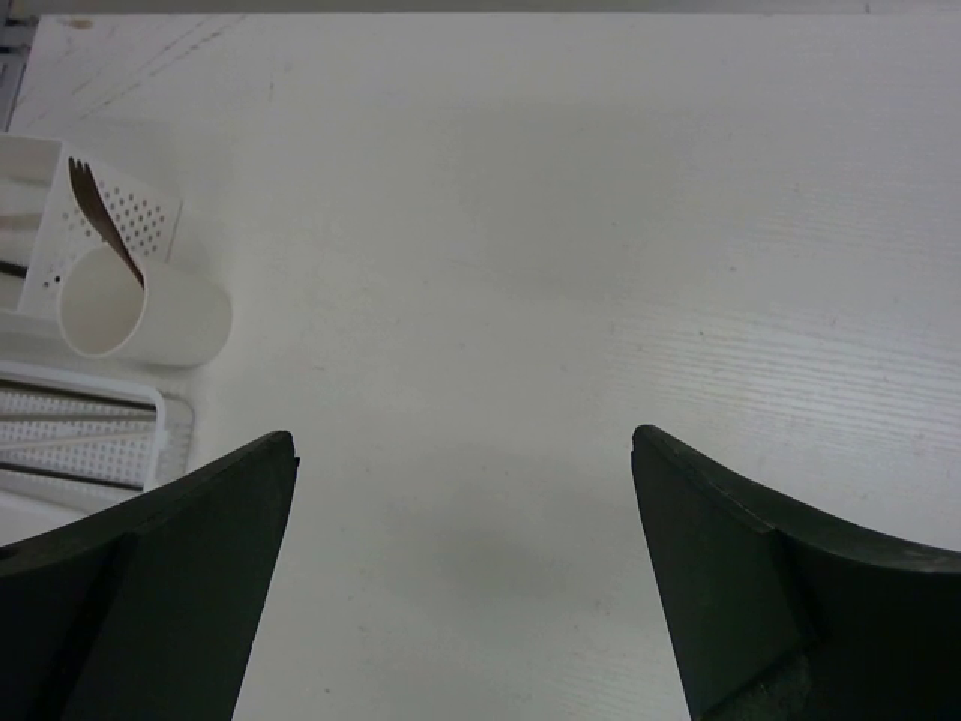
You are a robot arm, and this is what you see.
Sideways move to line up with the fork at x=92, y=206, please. Left by 226 millimetres.
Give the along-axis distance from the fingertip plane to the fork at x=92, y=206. About 216 millimetres.
